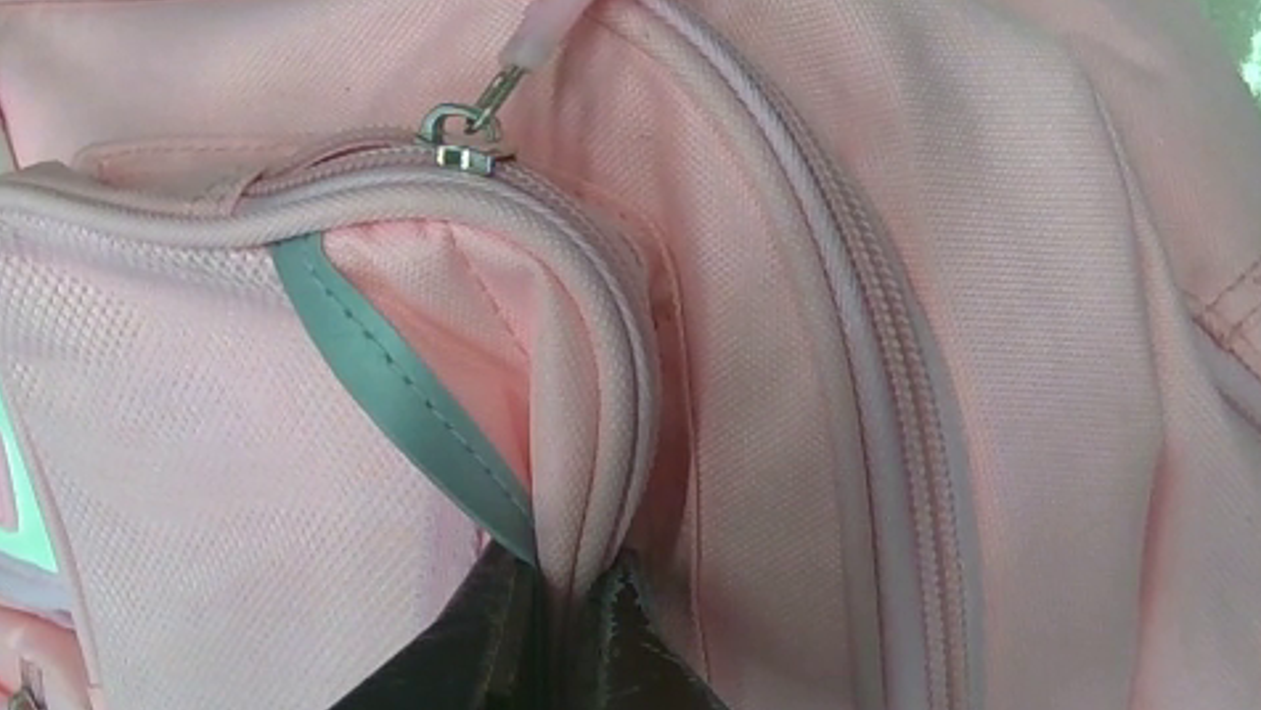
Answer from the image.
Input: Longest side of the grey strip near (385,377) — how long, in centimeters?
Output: 5.5
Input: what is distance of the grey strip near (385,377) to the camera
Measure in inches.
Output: 5.4
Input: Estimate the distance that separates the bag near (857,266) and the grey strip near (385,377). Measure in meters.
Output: 0.065
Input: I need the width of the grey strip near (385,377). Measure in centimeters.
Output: 1.0
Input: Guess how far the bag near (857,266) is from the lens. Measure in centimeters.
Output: 13.8
